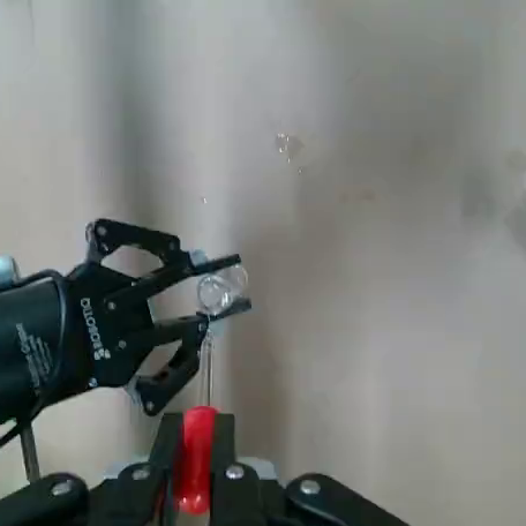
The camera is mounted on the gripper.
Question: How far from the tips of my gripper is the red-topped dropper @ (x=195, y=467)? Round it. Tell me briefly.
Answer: The red-topped dropper @ (x=195, y=467) lies roughly 0.02 m from the fingertips.

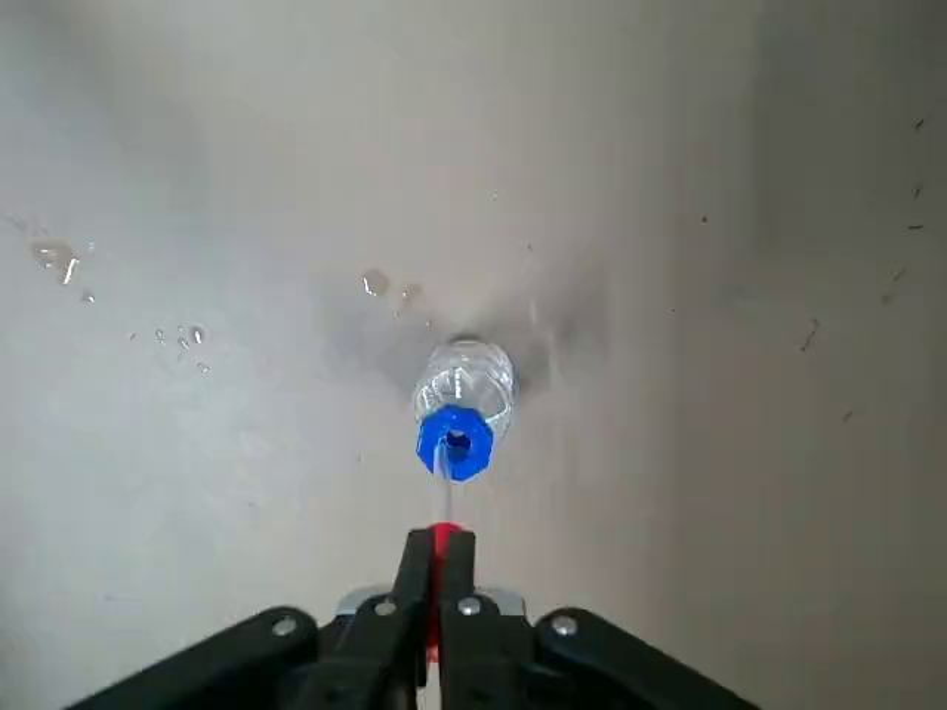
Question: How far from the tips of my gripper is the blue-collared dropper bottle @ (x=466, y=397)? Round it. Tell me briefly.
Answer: The blue-collared dropper bottle @ (x=466, y=397) lies roughly 0.13 m from the fingertips.

